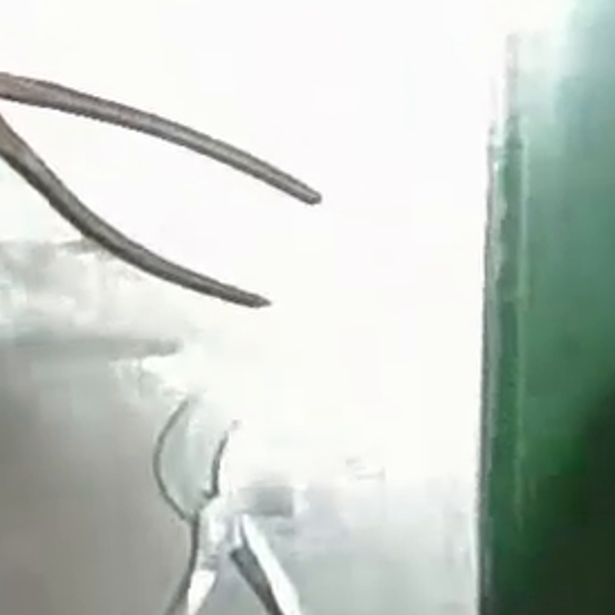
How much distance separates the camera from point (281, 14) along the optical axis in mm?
583

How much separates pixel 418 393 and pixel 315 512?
0.061 meters

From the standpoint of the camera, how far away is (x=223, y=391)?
58.1 cm

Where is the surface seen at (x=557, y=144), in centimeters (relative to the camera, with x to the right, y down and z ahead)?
(10.0, -6.5, 61.8)

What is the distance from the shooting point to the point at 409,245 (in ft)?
1.902

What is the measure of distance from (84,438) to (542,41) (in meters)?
0.239

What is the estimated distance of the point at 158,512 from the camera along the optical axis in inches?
22.91

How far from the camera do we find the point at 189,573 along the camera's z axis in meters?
0.578

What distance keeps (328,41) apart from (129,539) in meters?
0.209

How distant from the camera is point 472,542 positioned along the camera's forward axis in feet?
1.939

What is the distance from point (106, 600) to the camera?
0.583 metres

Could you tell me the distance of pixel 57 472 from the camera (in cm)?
57.7

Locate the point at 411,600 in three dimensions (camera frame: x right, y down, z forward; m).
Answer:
(0.041, 0.115, 0.587)

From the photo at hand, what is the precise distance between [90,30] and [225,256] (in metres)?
0.100

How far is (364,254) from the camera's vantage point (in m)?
0.578

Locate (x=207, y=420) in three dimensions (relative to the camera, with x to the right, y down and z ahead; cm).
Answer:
(-3.9, 4.4, 58.1)

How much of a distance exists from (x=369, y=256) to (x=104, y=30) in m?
0.133

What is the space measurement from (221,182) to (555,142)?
0.141m
